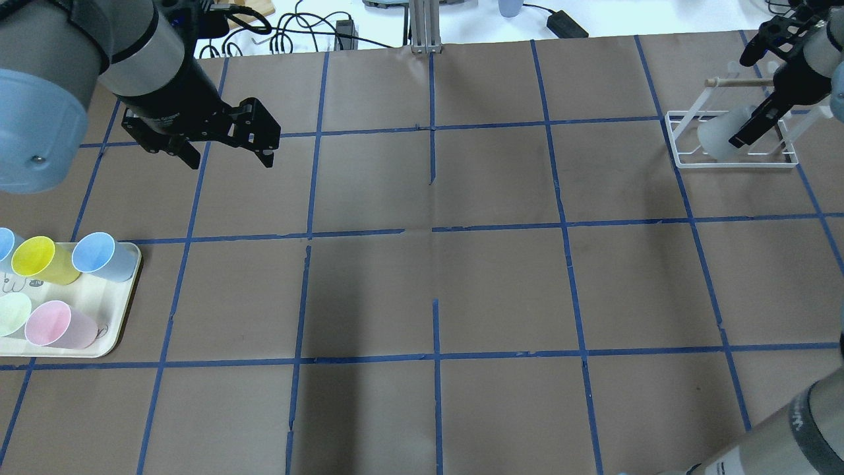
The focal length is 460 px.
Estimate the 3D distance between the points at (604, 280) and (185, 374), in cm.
75.6
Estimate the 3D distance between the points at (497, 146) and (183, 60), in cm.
66.0
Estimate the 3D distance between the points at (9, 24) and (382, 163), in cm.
71.4
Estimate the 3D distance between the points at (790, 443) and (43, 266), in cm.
108.4
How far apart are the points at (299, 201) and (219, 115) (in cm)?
47.6
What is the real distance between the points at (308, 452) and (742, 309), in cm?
76.7
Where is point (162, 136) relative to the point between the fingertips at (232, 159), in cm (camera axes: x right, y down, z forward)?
-6.0, -1.8, -4.4
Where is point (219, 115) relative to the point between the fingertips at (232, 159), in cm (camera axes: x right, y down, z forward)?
2.9, -2.8, -10.1
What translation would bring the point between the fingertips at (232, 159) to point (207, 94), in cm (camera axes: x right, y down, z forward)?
2.9, -4.1, -12.5
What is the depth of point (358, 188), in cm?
93.4
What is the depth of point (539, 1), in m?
1.229
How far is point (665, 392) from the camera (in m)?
0.744
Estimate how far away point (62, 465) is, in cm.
74.5
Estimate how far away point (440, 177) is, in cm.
93.4
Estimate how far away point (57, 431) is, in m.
0.770
